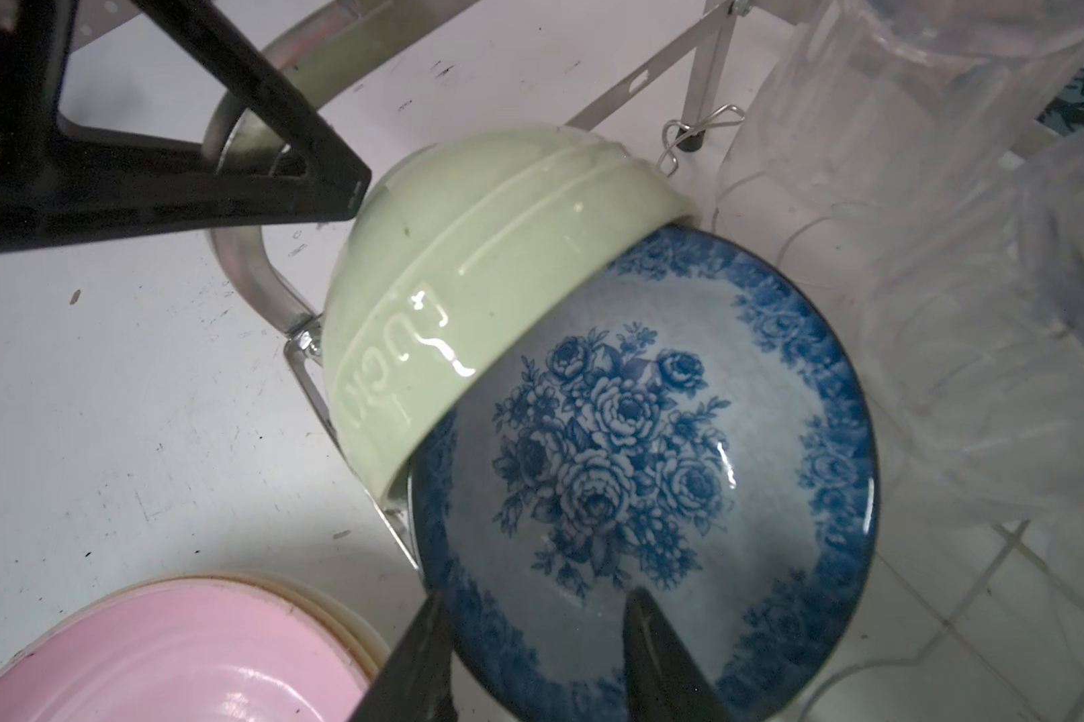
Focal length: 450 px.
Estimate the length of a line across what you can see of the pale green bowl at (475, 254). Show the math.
Real span ≈ 8.2 cm
Opposite edges: (328, 388), (597, 136)
Span in pixels = √((597 − 328)² + (388 − 136)²) = 369 px
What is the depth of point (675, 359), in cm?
13.8
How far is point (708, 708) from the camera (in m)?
0.064
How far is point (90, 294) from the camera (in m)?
0.273
